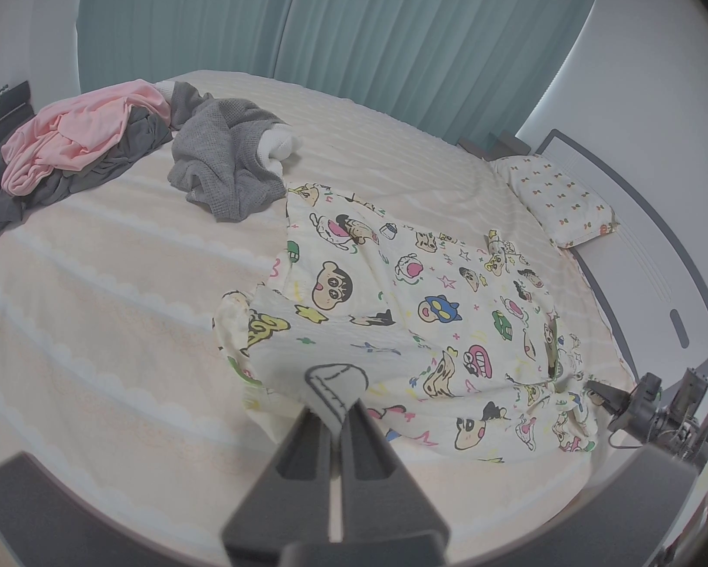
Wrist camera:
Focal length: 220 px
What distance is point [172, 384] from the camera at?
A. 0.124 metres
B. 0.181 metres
A.

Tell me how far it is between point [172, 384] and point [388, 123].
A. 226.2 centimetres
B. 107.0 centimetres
B.

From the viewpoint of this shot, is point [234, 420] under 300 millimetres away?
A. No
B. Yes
B.

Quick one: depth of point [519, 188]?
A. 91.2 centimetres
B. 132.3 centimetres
A.

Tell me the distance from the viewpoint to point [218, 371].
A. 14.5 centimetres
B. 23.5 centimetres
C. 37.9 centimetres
A.

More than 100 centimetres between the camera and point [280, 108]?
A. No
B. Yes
A.

